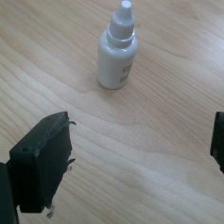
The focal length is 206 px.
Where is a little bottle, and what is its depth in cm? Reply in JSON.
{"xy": [117, 52], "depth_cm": 15.1}
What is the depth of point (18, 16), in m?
0.213
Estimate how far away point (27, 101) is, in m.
0.180
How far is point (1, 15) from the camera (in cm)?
21.1
